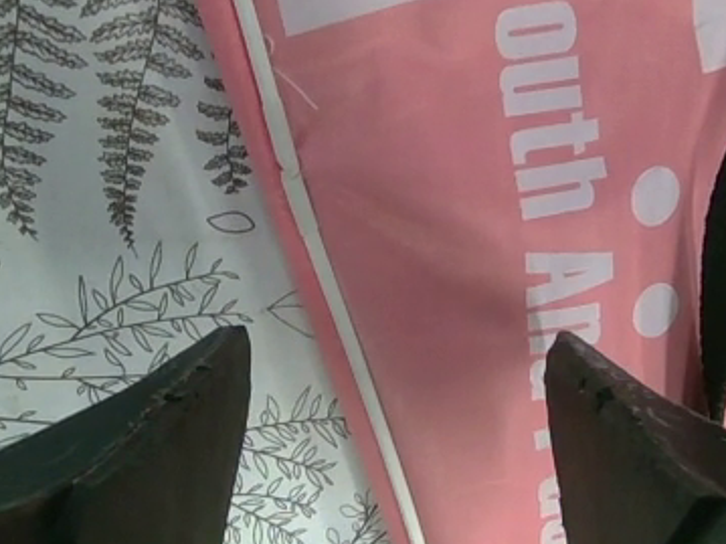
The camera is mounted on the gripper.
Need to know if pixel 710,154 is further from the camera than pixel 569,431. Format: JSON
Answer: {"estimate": true}
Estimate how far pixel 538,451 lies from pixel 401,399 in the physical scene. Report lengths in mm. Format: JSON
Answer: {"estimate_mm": 31}
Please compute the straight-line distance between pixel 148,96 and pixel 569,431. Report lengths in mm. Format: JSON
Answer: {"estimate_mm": 96}
